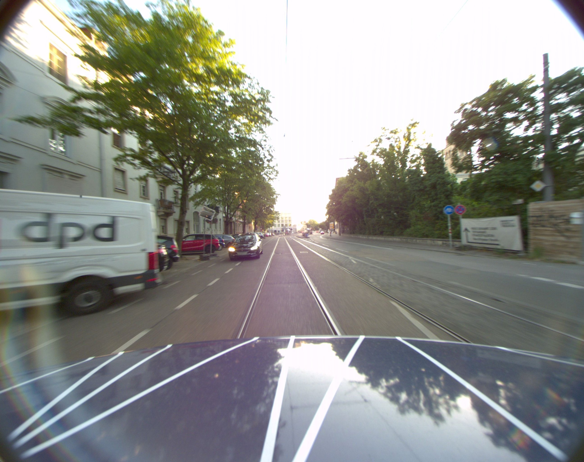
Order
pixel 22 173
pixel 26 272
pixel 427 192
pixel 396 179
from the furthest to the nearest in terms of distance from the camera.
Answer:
1. pixel 396 179
2. pixel 427 192
3. pixel 22 173
4. pixel 26 272

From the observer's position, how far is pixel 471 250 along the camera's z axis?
13164mm

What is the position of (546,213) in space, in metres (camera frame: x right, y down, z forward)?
(11.03, -0.86, 8.91)

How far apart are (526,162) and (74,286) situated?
65.4 ft

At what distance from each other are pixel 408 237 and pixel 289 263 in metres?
16.7

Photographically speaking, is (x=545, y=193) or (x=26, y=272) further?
(x=545, y=193)

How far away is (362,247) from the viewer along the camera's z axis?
1884 centimetres

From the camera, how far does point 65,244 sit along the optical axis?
4178mm

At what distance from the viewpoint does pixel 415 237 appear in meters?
20.5

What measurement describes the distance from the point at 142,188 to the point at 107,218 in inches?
619

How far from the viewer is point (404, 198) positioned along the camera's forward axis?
2191cm

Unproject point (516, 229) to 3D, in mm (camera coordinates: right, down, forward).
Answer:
(10987, -185, 10075)

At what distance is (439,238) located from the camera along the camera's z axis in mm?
17693

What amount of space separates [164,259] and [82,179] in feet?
30.3

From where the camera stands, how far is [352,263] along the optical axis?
32.8ft

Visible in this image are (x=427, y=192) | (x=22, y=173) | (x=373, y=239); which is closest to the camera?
(x=22, y=173)

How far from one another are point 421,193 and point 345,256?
1136 cm

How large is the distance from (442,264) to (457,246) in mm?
7116

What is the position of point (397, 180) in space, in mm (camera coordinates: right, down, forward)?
(11313, -5703, 22196)

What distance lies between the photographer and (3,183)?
850 centimetres

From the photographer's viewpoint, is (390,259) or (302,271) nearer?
(302,271)

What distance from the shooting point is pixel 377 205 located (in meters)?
22.4

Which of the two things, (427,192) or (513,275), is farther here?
(427,192)
